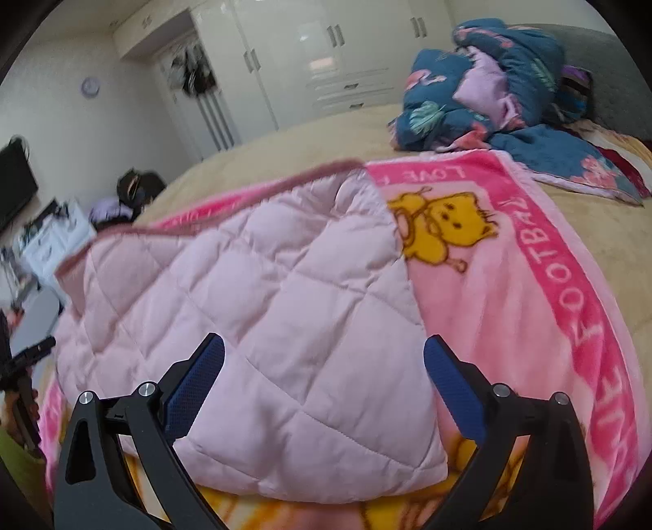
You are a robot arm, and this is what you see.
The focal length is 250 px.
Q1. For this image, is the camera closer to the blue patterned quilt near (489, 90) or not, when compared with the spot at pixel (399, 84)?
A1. yep

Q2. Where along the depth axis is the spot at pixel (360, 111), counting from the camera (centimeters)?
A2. Looks like 124 cm.

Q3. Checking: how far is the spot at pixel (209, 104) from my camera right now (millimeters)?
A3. Somewhere near 2377 mm.

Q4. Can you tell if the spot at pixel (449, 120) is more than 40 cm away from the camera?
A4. yep

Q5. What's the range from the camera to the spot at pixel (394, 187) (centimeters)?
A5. Its depth is about 43 cm.

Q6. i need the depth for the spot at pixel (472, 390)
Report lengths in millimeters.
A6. The depth is 65 mm.

